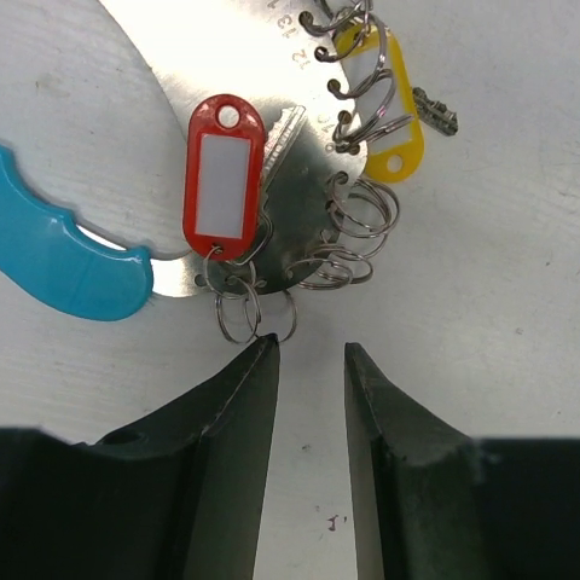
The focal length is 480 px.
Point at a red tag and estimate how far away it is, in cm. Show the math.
Location: (226, 132)
Edges: (215, 258), (230, 94)
Size in pixels = √((230 − 215)² + (258 − 94)²) = 165 px
Physical size ≈ 4.9 cm
Depth = focal length × physical size / size in pixels = 480 × 4.9 / 165 = 14.3 cm
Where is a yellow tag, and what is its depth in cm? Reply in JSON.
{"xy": [395, 156], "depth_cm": 15.8}
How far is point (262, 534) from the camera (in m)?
0.202
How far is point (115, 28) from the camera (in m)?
0.132
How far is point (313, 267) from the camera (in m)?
0.162
